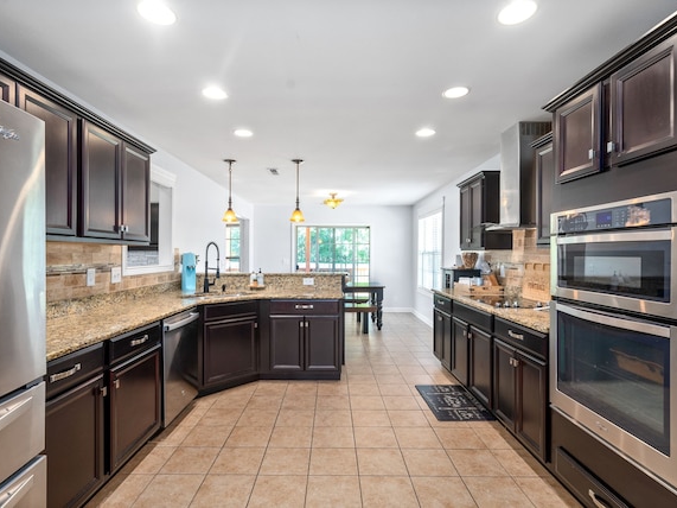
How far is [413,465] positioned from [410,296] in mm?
6408

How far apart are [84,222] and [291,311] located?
2039 mm

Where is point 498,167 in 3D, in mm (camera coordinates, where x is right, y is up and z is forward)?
(1902, 1020, 4473)

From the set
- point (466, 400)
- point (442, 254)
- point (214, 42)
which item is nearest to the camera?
point (214, 42)

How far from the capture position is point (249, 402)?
3.31 m

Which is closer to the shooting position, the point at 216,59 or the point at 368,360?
the point at 216,59

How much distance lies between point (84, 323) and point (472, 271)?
4.01 m

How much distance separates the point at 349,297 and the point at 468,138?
3963mm

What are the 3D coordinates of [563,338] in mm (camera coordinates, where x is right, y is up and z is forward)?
(1224, -461, 2051)

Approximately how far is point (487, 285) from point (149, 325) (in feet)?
11.1

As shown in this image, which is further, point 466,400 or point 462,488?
point 466,400

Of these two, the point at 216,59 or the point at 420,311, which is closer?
the point at 216,59

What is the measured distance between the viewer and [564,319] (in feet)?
6.68

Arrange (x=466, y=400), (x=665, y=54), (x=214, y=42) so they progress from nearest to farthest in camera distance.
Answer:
(x=665, y=54) → (x=214, y=42) → (x=466, y=400)

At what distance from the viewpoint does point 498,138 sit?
371 cm

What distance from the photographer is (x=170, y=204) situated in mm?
4150

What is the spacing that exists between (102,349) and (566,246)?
8.39ft

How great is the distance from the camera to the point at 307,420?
2963 millimetres

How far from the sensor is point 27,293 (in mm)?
1385

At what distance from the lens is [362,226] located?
8.70 metres

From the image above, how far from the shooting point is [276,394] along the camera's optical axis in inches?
138

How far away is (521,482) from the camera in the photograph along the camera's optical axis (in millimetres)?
2207

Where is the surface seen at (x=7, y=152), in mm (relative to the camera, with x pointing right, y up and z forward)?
(-1153, 353, 1289)
